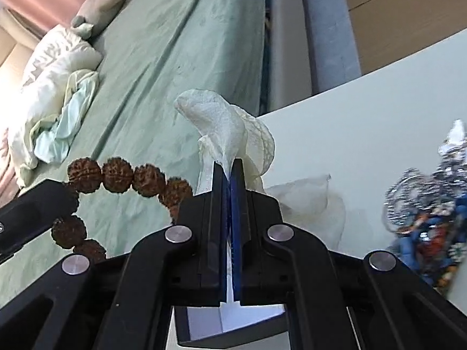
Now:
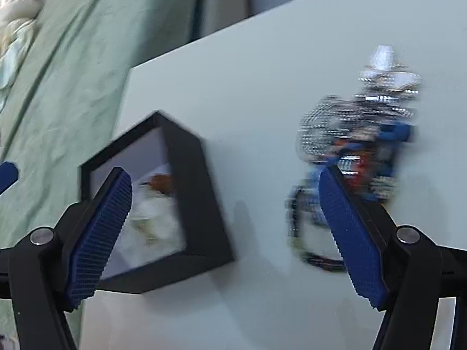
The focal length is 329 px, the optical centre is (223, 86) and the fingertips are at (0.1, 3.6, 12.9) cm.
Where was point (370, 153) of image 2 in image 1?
[448, 225]
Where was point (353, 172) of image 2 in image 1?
[432, 239]
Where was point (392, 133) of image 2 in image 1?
[466, 206]
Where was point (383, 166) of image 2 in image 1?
[457, 234]
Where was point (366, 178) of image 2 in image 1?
[444, 246]
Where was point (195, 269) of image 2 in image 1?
[277, 329]
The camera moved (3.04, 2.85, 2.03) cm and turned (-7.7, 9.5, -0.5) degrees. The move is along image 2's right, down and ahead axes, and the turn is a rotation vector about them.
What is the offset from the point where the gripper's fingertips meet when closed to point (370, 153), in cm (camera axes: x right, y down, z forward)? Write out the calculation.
Same point in image 1: (448, 225)
Lens distortion: too large to triangulate
Depth ≈ 17.1 cm
Right of the camera ≈ 8.3 cm
Down from the camera ≈ 3.8 cm
Offset = (right, down, depth) - fingertips = (8.3, 3.8, 17.1) - (0.1, 3.6, 12.9) = (8.2, 0.2, 4.2) cm
If I closed now, would that point be between the fingertips? no
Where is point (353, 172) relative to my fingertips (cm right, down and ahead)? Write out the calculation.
Same point in image 1: (432, 239)
Lens distortion: too large to triangulate
Depth ≈ 17.1 cm
Right of the camera ≈ 7.4 cm
Down from the camera ≈ 4.8 cm
Offset = (right, down, depth) - fingertips = (7.4, 4.8, 17.1) - (0.1, 3.6, 12.9) = (7.3, 1.2, 4.2) cm
If I closed now, would that point be between the fingertips? no
